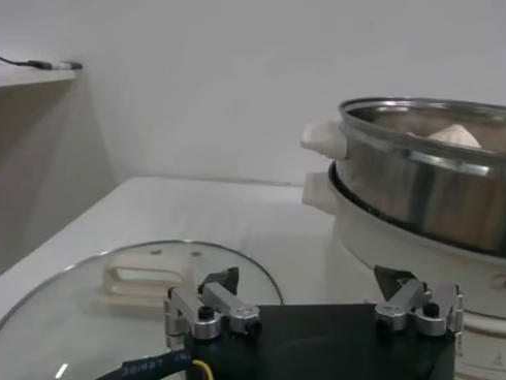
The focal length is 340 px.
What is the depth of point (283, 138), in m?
0.686
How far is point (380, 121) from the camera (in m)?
0.426
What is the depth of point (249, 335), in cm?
14.9
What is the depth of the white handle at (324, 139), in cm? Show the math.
Actual size ≈ 4.2 cm
Edges: (302, 139), (345, 139)
Size in pixels = 345 − 302 = 43 px
Depth = focal length × actual size / size in pixels = 340 × 4.2 / 43 = 33.2 cm
